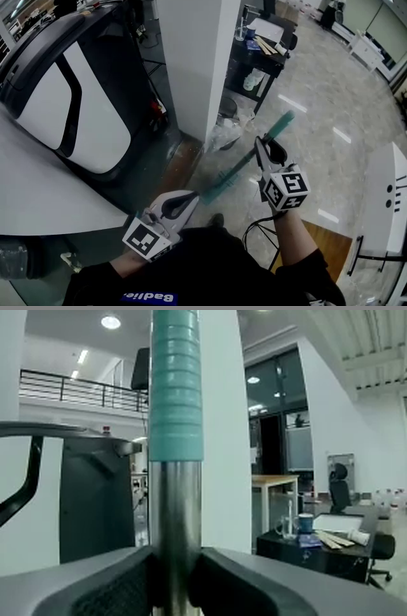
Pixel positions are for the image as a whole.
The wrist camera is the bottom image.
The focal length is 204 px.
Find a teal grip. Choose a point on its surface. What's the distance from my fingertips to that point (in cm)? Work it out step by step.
Where the fingertips would meet: at (167, 541), depth ≈ 10.7 cm
Teal grip: at (175, 366), depth ≈ 9.7 cm
Forward = object depth - fingertip depth = 9.7 - 10.7 = -1.0 cm
Right of the fingertips ≈ 0.4 cm
Down from the fingertips ≈ -9.2 cm
Total distance = sqrt(forward^2 + right^2 + down^2) = sqrt((-1.0)^2 + 0.4^2 + (-9.2)^2) = 9.3 cm
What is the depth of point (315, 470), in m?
4.72
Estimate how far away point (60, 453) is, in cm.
65.7
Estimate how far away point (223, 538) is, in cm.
47.5
